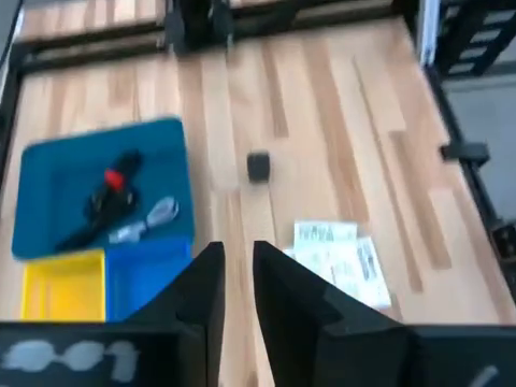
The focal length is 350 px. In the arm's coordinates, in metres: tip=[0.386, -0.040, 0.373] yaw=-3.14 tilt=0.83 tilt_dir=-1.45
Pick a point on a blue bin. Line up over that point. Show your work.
Blue bin: at (144, 263)
Going straight down, the gripper lands at: (256, 346)
Error right in the picture ≈ -0.153 m
Error up in the picture ≈ 0.110 m
Picture right, in the arm's axes = (cos(yaw), sin(yaw)) = (cos(-3.14), sin(-3.14)) = (-1.000, -0.002)
Picture up, in the arm's axes = (-sin(yaw), cos(yaw)) = (0.002, -1.000)
Move = error right · picture right + error up · picture up = -0.153 · (-1.000, -0.002) + 0.110 · (0.002, -1.000) = (0.153, -0.110) m
New position = tip + move = (0.386, -0.040) + (0.153, -0.110) = (0.539, -0.150) m
Distance to move = √(0.153² + (-0.110)²) = 0.188 m
Lined up already (within 0.02 m)? 0.188 ≥ 0.02, so no
